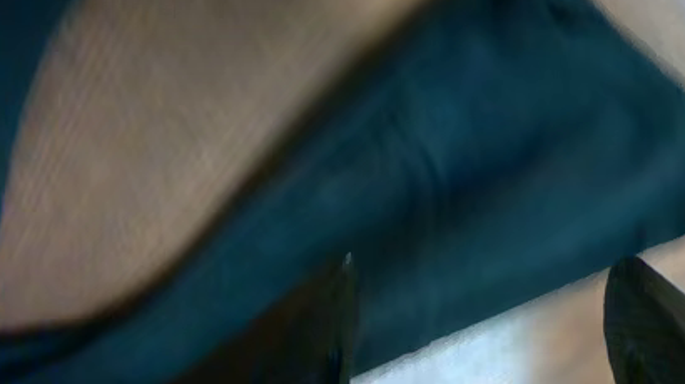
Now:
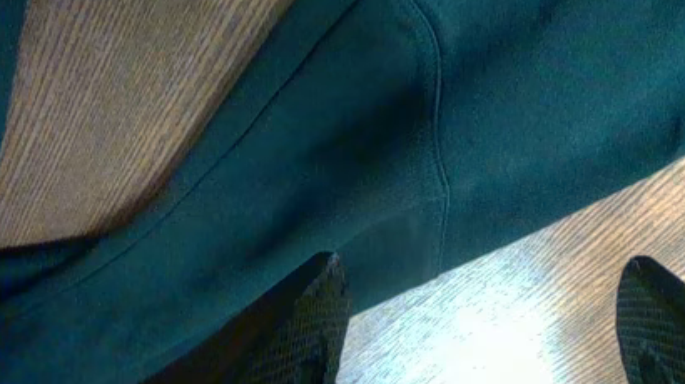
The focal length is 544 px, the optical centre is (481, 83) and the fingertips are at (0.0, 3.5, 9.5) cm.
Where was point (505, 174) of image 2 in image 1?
[490, 268]
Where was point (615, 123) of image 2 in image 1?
[587, 229]
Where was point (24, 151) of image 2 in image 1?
[15, 253]
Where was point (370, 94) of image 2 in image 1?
[368, 210]
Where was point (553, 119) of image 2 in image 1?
[533, 228]
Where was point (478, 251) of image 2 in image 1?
[468, 321]
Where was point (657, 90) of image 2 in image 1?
[624, 206]
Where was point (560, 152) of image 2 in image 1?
[539, 251]
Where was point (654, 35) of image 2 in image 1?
[622, 167]
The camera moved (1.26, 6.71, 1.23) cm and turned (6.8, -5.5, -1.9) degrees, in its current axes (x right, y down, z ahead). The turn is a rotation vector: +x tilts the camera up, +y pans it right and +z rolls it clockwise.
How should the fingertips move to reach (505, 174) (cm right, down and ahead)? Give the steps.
In image 1: (490, 268)
Lens distortion: small
With the camera's turn undone = (490, 268) rotated by (-6.8, 5.5, 1.9) degrees = (537, 346)
Parallax in y = 346 - 174 = 172 px
Pixels from centre = 346 - 83 = 263 px
Depth = (focal length * move down - pixels from centre * move ahead) / parallax = (544 * 6.71 - 263 * 1.23) / 172 = (3650.24 - 323.49) / 172 = 3326.75 / 172 = 19.3 cm
Right of the camera = (x - centre x) * depth / focal length = (505 - 481) * 19.3 / 544 = 0.9 cm
Down from the camera = (y - centre y) * depth / focal length = (174 - 83) * 19.3 / 544 = 3.2 cm
From the fingertips = (right, down, depth) - fingertips = (0.9, 3.2, 19.3) - (0.0, 3.5, 9.5) = (0.9, -0.3, 9.8) cm
If I closed now, would that point be between the fingertips? no
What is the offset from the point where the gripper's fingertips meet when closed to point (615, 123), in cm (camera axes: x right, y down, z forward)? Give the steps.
In image 1: (587, 229)
Lens distortion: small
With the camera's turn undone = (587, 229) rotated by (-6.8, 5.5, 1.9) degrees = (642, 310)
Parallax in y = 310 - 123 = 187 px
Pixels from centre = 310 - 83 = 227 px
Depth = (focal length * move down - pixels from centre * move ahead) / parallax = (544 * 6.71 - 227 * 1.23) / 187 = (3650.24 - 279.21) / 187 = 3371.03 / 187 = 18.0 cm
Right of the camera = (x - centre x) * depth / focal length = (615 - 481) * 18.0 / 544 = 4.4 cm
Down from the camera = (y - centre y) * depth / focal length = (123 - 83) * 18.0 / 544 = 1.3 cm
From the fingertips = (right, down, depth) - fingertips = (4.4, 1.3, 18.0) - (0.0, 3.5, 9.5) = (4.4, -2.2, 8.5) cm
If I closed now, would that point be between the fingertips? no
